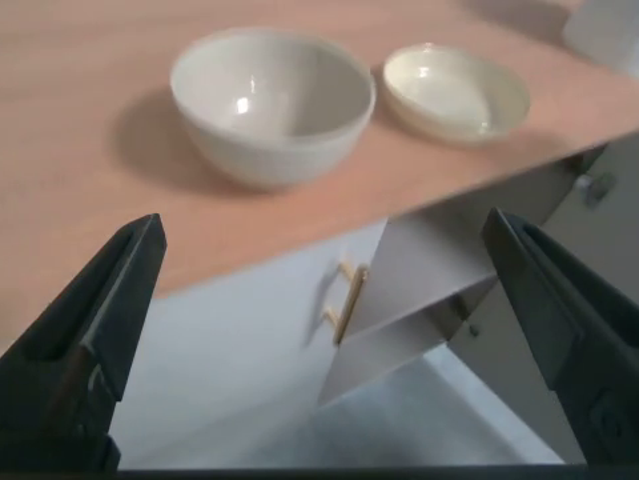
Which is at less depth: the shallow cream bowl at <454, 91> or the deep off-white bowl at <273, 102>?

The deep off-white bowl

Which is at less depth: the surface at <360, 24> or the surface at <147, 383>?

The surface at <147, 383>

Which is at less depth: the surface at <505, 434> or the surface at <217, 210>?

The surface at <217, 210>

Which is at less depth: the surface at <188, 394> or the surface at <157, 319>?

The surface at <157, 319>

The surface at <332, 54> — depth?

Roughly 35.0 cm

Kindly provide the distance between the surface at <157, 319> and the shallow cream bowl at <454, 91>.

Roughly 37.6 cm

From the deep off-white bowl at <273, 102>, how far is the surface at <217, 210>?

Roughly 11.6 cm

